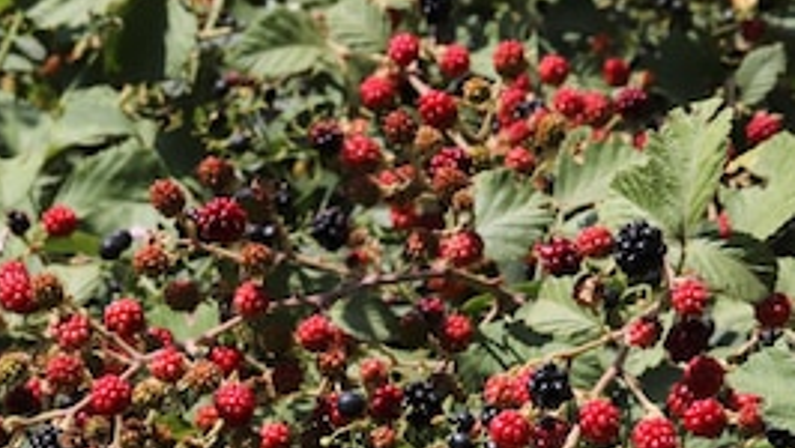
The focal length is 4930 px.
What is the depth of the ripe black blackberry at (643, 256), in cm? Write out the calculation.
Endpoints: (639, 220), (639, 283)
Physical size ≈ 2.1 cm
Apparent size = 283 - 220 = 63 px
Distance = focal length × physical size / apparent size = 4930 × 2.1 / 63 = 164.3 cm
